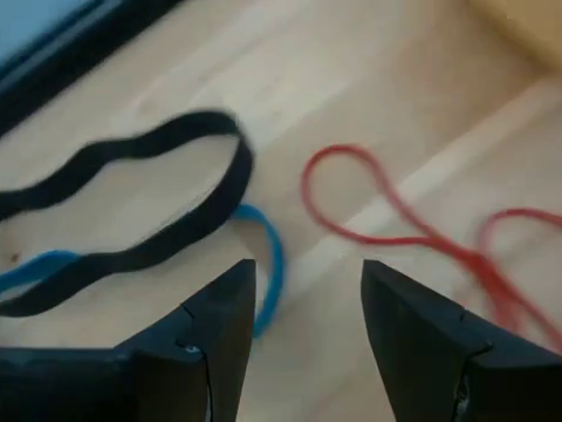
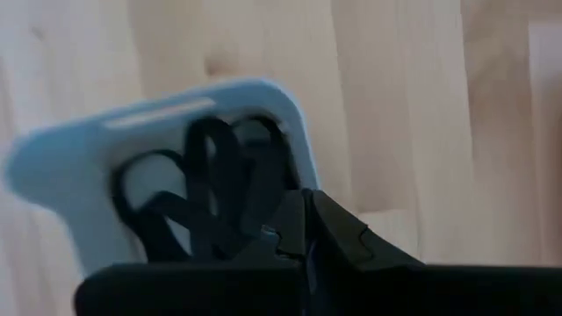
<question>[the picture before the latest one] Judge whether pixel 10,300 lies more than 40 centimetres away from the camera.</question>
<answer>no</answer>
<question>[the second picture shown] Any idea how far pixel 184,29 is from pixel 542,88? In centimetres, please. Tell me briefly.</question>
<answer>The distance separating pixel 184,29 and pixel 542,88 is roughly 26.4 centimetres.</answer>
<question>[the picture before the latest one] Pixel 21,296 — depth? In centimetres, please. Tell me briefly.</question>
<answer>Relative to the camera, pixel 21,296 sits at a depth of 15.2 centimetres.</answer>
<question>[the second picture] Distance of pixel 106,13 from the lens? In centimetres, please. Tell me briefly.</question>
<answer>The depth of pixel 106,13 is 19.8 centimetres.</answer>
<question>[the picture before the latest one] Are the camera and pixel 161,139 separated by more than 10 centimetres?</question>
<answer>yes</answer>
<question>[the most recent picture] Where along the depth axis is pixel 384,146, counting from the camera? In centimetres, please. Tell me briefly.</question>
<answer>The distance from the camera to pixel 384,146 is 21.0 centimetres.</answer>
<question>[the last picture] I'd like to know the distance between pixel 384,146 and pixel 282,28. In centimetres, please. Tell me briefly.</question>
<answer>The distance separating pixel 384,146 and pixel 282,28 is roughly 11.3 centimetres.</answer>
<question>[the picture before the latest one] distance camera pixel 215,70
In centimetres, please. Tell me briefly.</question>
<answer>The range from the camera to pixel 215,70 is 17.7 centimetres.</answer>
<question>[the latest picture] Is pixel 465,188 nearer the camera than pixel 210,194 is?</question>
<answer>no</answer>
